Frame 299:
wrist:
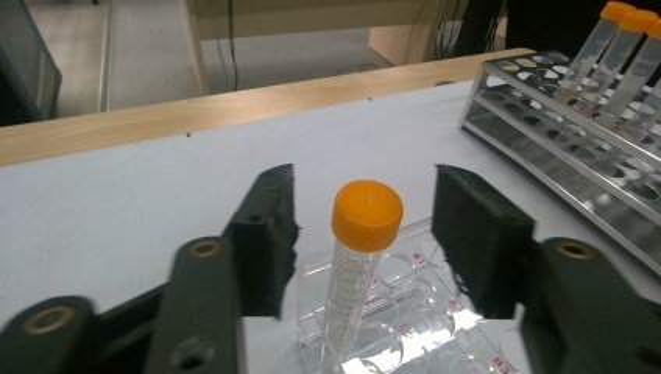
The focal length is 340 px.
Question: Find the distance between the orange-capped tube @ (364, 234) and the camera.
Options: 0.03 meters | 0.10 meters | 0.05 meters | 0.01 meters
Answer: 0.10 meters

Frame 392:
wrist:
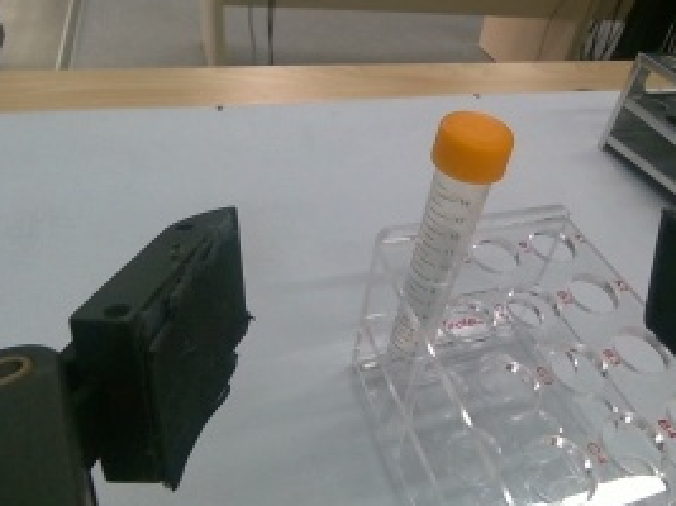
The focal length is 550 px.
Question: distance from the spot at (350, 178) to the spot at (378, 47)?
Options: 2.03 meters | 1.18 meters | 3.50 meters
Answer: 2.03 meters

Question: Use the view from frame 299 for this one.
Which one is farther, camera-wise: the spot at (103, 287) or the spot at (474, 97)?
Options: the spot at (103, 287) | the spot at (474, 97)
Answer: the spot at (474, 97)

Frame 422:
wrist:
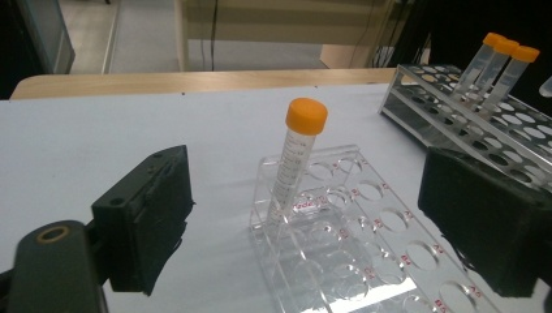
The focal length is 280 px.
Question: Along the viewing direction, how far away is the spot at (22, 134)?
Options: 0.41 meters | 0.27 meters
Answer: 0.27 meters

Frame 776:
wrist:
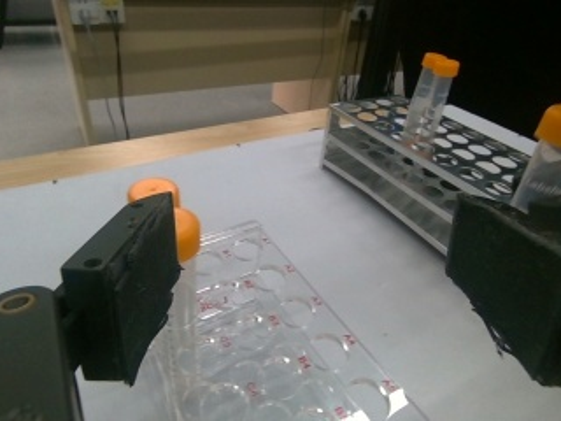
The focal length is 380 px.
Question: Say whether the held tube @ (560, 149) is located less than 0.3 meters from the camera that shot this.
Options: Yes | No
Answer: Yes

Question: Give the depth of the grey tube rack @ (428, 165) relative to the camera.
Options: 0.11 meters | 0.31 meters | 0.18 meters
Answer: 0.31 meters

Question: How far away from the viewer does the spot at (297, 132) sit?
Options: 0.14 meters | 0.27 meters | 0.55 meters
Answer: 0.55 meters

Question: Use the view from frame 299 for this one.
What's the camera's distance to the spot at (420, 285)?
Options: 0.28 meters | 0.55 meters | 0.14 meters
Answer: 0.14 meters

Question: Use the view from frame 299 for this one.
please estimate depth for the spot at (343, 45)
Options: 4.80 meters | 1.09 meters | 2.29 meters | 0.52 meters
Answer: 2.29 meters

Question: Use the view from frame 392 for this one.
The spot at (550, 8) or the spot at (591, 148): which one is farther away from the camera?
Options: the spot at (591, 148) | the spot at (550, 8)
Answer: the spot at (550, 8)

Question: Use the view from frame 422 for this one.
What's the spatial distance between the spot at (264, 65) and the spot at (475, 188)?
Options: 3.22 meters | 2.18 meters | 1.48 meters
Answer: 2.18 meters

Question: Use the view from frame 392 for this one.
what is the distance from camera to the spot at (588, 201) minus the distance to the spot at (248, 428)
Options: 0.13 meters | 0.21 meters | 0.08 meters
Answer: 0.13 meters

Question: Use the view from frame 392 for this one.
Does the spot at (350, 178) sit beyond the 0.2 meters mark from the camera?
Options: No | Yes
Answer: Yes

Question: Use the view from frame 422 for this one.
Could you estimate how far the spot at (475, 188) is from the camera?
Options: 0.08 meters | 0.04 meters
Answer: 0.08 meters

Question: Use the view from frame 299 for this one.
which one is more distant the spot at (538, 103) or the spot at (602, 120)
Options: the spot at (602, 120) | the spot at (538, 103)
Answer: the spot at (538, 103)

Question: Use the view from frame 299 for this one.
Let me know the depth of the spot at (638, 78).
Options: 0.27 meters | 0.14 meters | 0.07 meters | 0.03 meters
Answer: 0.27 meters

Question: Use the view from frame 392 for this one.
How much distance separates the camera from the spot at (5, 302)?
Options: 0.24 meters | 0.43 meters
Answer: 0.24 meters

